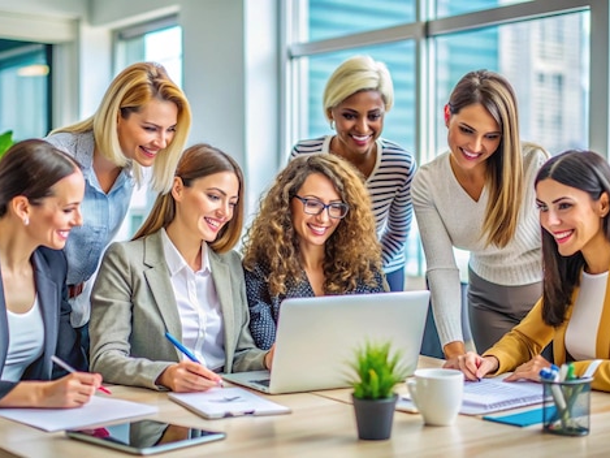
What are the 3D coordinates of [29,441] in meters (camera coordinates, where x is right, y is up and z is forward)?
(-0.47, -0.36, 1.65)

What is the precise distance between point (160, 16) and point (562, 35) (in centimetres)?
270

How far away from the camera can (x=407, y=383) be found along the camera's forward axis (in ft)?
6.17

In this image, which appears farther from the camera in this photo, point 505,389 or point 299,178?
point 299,178

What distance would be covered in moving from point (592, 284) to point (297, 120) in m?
2.86

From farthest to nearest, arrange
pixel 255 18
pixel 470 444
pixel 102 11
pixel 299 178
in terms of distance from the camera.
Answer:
pixel 102 11
pixel 255 18
pixel 299 178
pixel 470 444

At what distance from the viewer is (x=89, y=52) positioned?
5.91m

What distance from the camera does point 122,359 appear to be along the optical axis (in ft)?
7.13

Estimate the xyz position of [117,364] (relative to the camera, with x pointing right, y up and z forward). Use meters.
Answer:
(-0.42, -0.30, 2.16)

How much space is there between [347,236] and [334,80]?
768 millimetres

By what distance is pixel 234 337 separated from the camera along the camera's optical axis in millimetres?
2398

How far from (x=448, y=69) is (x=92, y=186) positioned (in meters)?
1.96

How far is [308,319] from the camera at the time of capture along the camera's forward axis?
2.00m

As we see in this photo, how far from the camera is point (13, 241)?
212 cm

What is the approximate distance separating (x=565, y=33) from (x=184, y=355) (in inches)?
80.2

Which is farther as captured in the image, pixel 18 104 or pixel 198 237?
pixel 18 104

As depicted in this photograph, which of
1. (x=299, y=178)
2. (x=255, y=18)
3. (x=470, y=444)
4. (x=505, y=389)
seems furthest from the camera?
(x=255, y=18)

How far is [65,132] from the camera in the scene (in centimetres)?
279

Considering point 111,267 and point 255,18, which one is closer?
point 111,267

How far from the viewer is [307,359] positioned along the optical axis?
2068 mm

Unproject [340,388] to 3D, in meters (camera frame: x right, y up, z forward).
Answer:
(0.08, -0.35, 2.15)

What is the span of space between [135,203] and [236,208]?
3353 mm

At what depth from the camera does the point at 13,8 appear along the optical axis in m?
5.52
